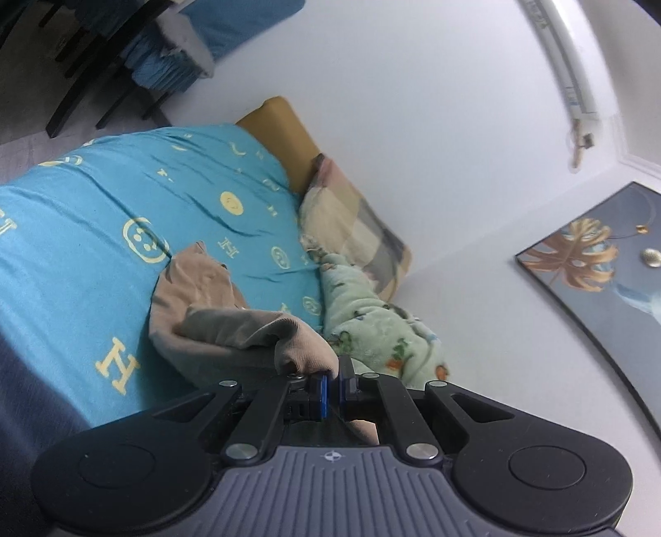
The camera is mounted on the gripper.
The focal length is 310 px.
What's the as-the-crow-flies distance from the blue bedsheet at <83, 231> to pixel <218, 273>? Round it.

About 21 cm.

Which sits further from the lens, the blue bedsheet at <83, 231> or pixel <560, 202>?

pixel <560, 202>

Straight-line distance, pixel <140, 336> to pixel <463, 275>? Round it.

About 144 cm, straight-line.

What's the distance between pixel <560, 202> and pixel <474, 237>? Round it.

They're about 60 cm apart.

